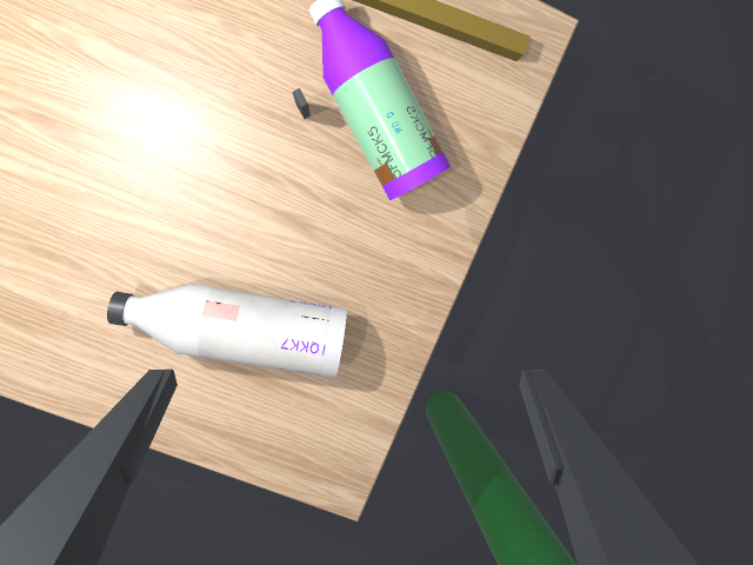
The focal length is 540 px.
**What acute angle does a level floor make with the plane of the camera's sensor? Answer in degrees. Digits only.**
9

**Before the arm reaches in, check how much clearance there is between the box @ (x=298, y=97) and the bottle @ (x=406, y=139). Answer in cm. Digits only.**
2.5

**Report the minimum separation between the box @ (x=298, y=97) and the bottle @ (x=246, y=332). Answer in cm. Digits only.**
17.0

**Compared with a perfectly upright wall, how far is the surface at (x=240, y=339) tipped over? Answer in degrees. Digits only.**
84

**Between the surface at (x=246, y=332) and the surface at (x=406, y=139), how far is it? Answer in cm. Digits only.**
21.8

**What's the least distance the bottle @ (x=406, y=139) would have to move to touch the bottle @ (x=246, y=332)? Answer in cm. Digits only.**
11.0

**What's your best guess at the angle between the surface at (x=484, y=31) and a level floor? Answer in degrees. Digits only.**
1

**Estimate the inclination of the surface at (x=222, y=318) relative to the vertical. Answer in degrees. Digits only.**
67

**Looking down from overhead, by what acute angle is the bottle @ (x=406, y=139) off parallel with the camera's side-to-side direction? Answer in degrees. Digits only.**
61

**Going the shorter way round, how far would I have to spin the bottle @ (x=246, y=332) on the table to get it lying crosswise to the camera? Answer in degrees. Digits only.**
10

